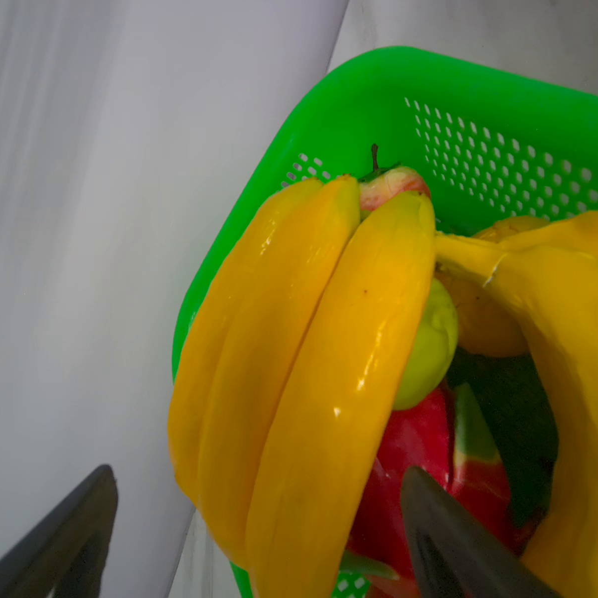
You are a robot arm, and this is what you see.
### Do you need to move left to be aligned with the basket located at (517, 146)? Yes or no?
No

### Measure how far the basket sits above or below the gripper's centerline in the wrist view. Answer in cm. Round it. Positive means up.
+8

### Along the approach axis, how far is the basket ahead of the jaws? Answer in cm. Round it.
10

